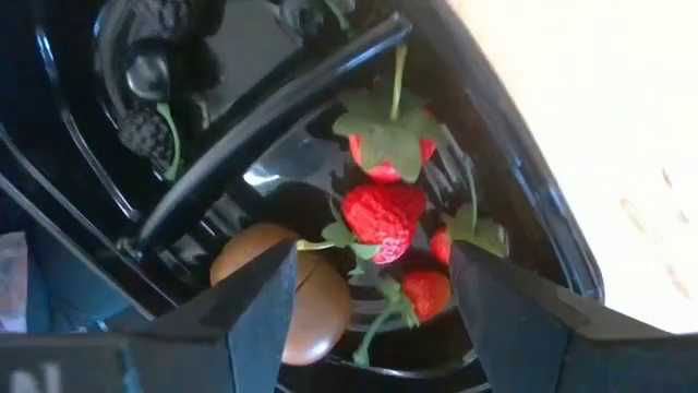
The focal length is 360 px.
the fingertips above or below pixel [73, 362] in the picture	Above.
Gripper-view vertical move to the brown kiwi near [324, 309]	Down.
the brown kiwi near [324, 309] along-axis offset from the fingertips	24 millimetres.
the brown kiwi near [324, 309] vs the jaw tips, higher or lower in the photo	Lower.
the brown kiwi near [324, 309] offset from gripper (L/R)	Left: 20 millimetres.
